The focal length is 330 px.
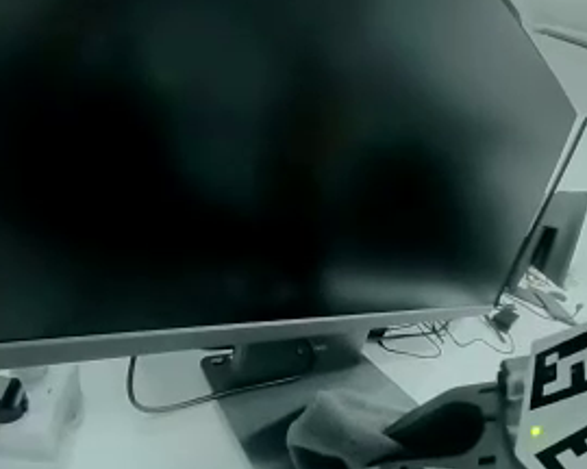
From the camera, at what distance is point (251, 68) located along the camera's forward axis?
177mm

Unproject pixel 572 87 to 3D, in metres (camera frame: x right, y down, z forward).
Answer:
(3.003, -1.918, 2.865)

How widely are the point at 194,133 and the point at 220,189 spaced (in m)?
0.03

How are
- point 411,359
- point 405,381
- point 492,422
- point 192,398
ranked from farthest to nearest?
point 411,359 > point 405,381 > point 192,398 > point 492,422

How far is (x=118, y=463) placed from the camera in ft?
0.72

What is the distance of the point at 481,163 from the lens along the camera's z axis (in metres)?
0.29

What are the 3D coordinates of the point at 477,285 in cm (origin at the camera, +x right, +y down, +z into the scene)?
(23.1, 5.9, 37.0)

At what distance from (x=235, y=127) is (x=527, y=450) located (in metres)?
0.22

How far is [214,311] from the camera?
217mm

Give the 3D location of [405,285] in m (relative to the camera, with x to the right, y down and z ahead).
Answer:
(0.106, 0.047, 0.299)

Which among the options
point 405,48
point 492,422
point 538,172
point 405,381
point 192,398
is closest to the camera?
point 492,422

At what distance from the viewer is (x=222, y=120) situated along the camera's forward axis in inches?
7.13

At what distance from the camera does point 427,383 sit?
399mm

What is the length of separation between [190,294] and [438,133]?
0.710ft

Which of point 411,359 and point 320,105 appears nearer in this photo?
point 320,105

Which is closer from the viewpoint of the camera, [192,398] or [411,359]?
[192,398]

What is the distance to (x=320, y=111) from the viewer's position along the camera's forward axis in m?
0.20

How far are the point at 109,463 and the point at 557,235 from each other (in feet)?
4.18

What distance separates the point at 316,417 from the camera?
0.22 m

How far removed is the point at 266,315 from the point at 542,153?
14.67 inches

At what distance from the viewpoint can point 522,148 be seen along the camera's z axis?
0.31m

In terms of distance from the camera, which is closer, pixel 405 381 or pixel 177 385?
pixel 177 385

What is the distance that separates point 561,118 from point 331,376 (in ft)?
1.46
